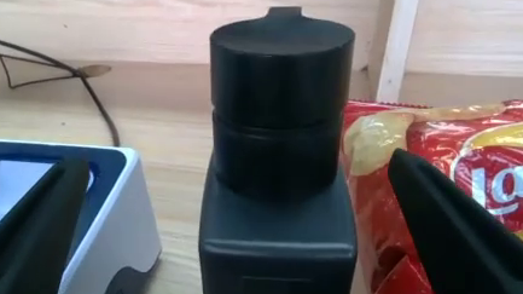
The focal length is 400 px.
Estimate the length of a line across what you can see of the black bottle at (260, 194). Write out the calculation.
Actual span ≈ 3.3 cm
Opposite edges: (204, 194), (347, 194)
Apparent span = 347 - 204 = 143 px
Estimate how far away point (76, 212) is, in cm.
11.0
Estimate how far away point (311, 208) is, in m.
0.087
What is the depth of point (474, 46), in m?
0.386
